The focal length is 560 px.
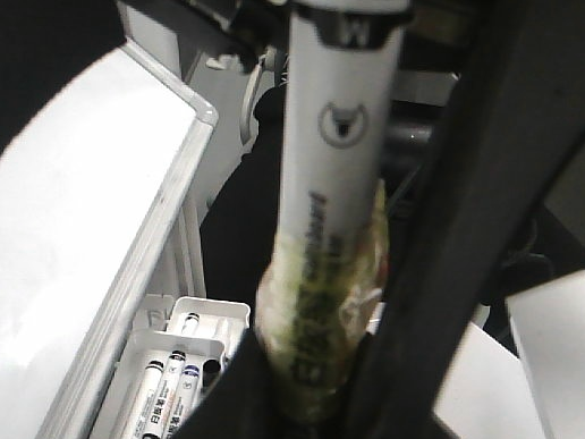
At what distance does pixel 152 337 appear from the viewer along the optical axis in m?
0.47

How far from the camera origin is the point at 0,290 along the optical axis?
0.28 m

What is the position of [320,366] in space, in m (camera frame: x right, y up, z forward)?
(0.004, -0.023, 0.088)

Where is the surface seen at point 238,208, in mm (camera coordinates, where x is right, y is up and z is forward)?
(-87, 18, 909)

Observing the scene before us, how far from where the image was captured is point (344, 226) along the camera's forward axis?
0.08 metres

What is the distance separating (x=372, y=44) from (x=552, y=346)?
9.7 centimetres

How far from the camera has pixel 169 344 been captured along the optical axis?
476 millimetres

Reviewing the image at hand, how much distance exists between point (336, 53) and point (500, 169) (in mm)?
22

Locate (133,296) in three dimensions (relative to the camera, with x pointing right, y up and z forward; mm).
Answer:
(-93, -45, 330)

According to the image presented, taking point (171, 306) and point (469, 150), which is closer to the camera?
point (469, 150)

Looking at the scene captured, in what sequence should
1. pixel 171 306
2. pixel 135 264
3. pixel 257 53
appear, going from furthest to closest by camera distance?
pixel 171 306 → pixel 135 264 → pixel 257 53

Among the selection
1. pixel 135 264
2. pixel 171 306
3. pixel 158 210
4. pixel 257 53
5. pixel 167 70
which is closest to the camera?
pixel 257 53

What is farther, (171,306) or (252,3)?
(171,306)

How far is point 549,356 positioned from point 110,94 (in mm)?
372

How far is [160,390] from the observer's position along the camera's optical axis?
0.44 meters

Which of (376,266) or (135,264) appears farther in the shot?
(135,264)

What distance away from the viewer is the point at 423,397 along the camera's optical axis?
7.1 cm

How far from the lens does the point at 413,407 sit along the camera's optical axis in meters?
0.07

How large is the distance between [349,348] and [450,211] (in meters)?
0.03

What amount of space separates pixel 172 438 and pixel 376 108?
0.05 m

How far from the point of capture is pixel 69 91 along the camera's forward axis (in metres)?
0.39

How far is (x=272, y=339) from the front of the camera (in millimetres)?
90
